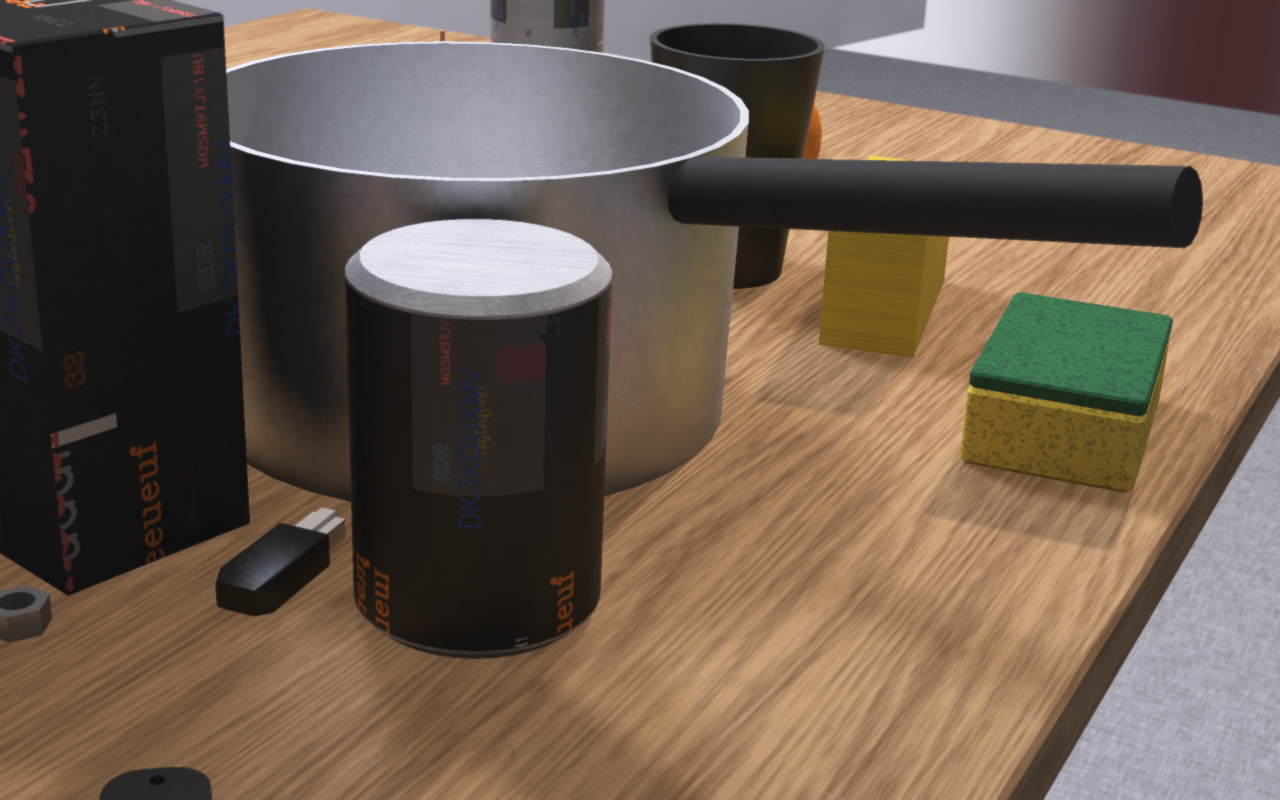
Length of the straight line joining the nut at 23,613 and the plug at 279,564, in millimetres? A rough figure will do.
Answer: roughly 73 millimeters
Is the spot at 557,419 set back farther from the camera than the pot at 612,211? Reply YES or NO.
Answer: NO
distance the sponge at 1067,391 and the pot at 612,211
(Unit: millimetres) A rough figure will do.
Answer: roughly 176 millimeters
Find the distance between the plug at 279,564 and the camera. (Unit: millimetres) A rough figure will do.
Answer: roughly 525 millimeters
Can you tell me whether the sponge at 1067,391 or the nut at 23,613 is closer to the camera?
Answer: the nut
